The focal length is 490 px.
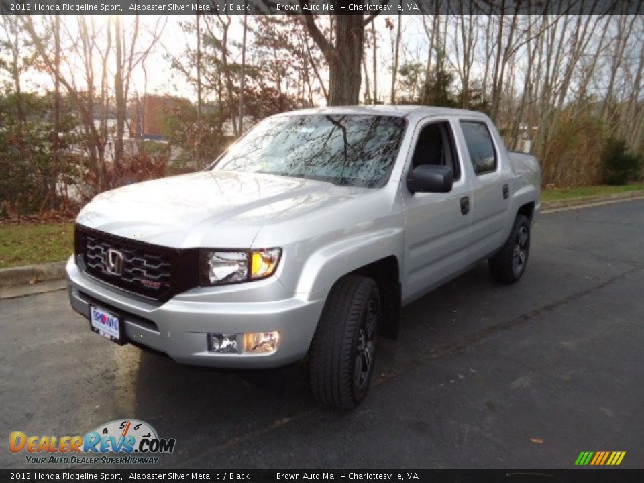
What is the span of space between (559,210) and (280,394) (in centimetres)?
1087

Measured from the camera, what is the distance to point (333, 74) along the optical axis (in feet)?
27.1

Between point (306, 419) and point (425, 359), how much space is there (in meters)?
1.16

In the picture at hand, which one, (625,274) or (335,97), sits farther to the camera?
(335,97)

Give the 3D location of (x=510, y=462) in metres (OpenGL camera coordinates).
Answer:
(0.94, -1.10, -2.46)

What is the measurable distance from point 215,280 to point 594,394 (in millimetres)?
2505

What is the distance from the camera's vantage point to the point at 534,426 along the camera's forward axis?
276cm

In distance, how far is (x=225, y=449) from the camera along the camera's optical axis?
2479mm

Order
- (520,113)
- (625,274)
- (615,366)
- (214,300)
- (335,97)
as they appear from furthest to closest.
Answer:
(520,113) → (335,97) → (625,274) → (615,366) → (214,300)

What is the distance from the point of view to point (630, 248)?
7.61 m

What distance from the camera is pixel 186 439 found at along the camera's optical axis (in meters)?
2.55

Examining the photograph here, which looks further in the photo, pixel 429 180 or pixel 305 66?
pixel 305 66

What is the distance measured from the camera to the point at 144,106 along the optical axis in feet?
36.4

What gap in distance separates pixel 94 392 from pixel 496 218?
3587 millimetres

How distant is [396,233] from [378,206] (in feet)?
0.78

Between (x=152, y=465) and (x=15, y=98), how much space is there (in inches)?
379

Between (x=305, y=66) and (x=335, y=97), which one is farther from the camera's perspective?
(x=305, y=66)

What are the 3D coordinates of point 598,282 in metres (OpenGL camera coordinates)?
(3.17, -0.47, -5.69)

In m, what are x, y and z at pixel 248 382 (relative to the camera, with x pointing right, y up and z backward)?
(-0.47, -0.90, -3.15)

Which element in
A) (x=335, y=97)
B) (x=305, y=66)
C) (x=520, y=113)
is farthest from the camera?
(x=520, y=113)

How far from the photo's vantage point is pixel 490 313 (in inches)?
178

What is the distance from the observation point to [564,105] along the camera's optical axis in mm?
18562

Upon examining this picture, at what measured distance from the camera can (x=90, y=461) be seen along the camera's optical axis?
2414 millimetres
